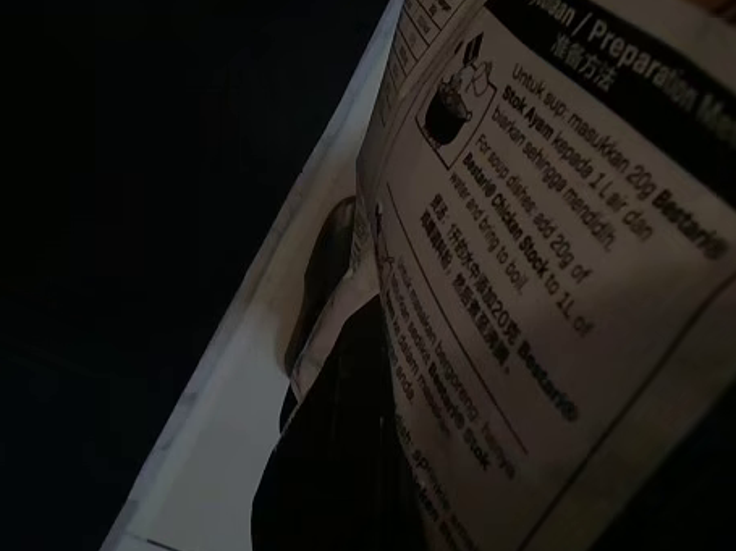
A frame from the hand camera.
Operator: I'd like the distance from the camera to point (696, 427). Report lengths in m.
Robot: 0.064 metres
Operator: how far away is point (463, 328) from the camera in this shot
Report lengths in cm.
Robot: 6.8 centimetres
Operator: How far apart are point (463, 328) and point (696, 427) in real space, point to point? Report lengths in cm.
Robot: 2.5 centimetres
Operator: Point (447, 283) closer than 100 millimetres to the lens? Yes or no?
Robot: yes
